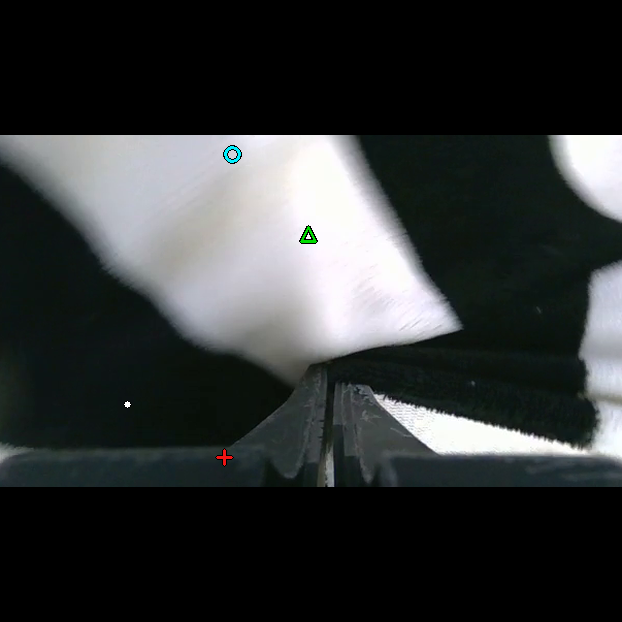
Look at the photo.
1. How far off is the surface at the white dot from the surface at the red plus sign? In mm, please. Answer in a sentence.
The direct distance between the surface at the red plus sign and the surface at the white dot works out to 125mm.
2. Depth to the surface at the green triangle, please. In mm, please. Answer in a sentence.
The surface at the green triangle sits 135mm from the camera.
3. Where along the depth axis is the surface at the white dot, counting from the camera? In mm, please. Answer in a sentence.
The surface at the white dot appears at a camera distance of 146mm.
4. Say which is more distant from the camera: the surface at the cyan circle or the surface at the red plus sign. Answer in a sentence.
Between the surface at the cyan circle and the surface at the red plus sign, the object deeper in the scene is the surface at the cyan circle.
